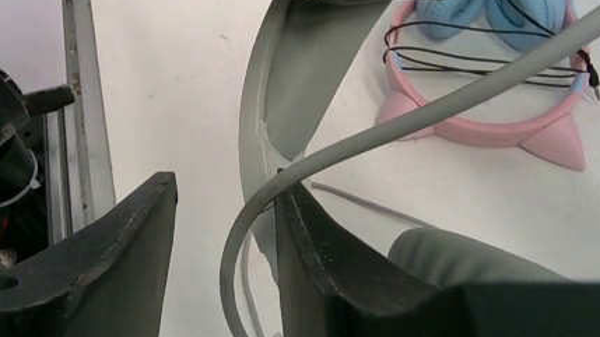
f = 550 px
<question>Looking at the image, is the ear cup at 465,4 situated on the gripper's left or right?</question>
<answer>right</answer>
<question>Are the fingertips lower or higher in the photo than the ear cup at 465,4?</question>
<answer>lower</answer>
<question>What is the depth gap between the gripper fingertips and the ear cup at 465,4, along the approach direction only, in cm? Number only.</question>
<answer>33.6</answer>
